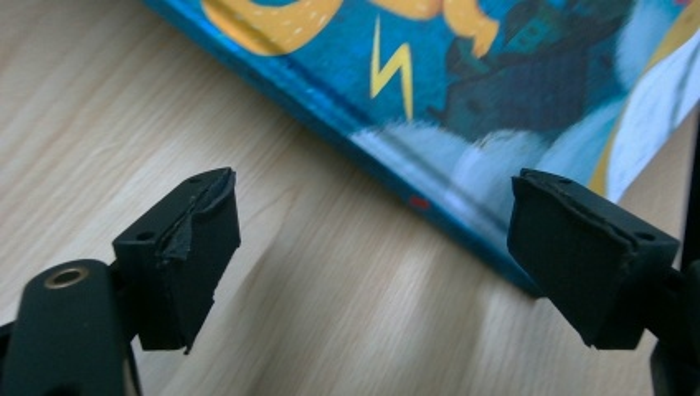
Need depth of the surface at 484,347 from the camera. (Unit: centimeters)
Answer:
About 10.6 centimeters.
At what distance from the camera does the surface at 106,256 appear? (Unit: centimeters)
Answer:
About 10.9 centimeters.
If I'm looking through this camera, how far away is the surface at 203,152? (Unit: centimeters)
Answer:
About 12.6 centimeters.
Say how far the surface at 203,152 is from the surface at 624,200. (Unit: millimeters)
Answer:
About 154 millimeters.
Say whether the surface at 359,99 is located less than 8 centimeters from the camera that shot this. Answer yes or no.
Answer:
No.
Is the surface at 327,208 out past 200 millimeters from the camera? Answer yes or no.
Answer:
No.
